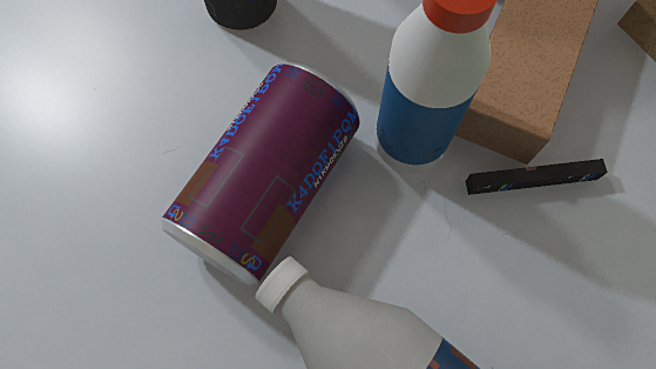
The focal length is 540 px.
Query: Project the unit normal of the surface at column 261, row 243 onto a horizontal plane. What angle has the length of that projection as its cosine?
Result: approx. 35°
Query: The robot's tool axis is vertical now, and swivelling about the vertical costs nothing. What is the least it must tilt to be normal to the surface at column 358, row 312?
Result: approx. 42°
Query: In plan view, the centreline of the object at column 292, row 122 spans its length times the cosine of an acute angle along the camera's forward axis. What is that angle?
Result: approx. 32°
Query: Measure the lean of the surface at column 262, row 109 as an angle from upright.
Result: approx. 66°
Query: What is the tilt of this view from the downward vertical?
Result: approx. 19°
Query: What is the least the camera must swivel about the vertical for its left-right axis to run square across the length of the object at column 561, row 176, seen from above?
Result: approx. 84°
